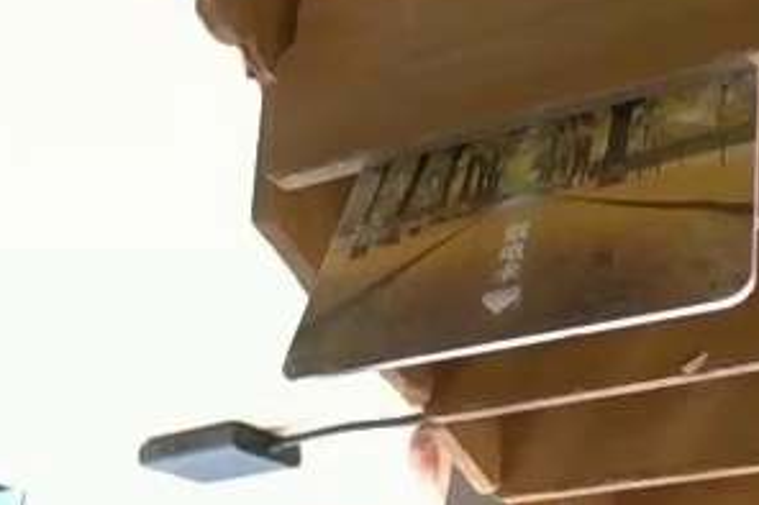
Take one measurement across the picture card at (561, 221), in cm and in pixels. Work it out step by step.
True span ≈ 5.7 cm
Endpoints: (307, 278), (753, 179)
Span in the image = √((753 − 307)² + (278 − 179)²) = 457 px
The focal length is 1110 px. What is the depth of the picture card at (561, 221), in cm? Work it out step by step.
Distance = focal length × true span ÷ span in the image = 1110 × 5.7 ÷ 457 = 13.8 cm
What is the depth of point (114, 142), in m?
0.313
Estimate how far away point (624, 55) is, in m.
0.139
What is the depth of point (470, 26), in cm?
15.4
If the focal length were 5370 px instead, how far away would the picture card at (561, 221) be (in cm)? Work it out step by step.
Distance = focal length × true span ÷ span in the image = 5370 × 5.7 ÷ 457 = 67.0 cm
